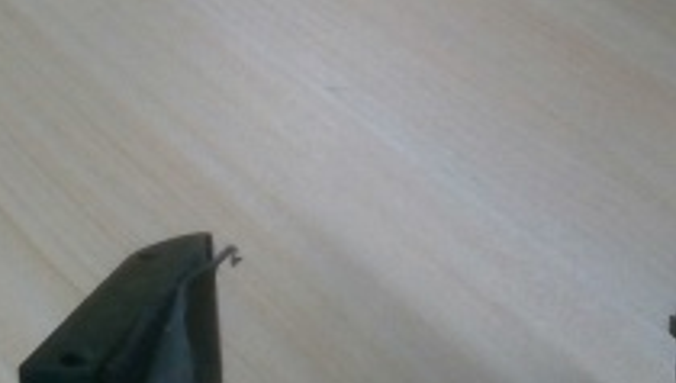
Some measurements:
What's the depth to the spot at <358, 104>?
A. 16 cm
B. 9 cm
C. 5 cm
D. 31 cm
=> A
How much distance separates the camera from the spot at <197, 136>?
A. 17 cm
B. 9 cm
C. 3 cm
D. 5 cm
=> A
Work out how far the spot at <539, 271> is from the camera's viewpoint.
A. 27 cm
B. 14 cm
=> B
